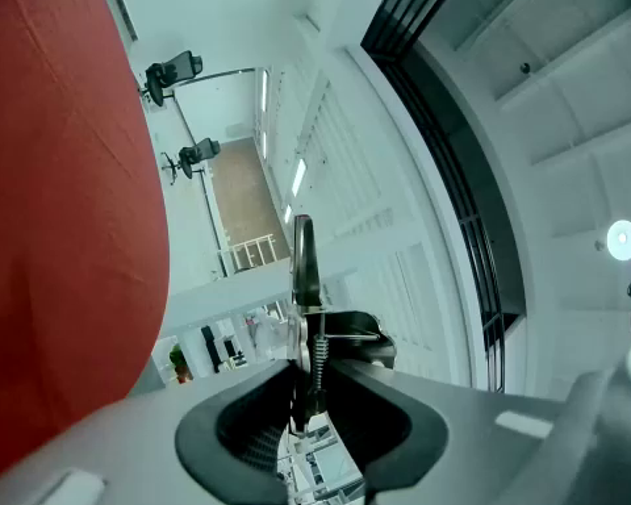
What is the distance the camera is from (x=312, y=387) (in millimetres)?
85

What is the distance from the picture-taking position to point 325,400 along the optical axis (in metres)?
0.086

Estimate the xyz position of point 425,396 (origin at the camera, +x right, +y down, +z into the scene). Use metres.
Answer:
(0.040, 0.050, 0.056)

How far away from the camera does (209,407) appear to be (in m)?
0.050

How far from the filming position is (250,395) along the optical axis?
6.1 cm

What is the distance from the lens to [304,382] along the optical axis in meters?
0.086

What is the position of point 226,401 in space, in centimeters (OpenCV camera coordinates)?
(-3.0, 5.1, 5.4)

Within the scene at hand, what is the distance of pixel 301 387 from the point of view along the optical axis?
0.086 metres

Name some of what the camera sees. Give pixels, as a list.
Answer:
- black handle (304,280)

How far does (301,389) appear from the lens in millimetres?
86

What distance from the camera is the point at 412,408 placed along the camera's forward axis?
5.0cm
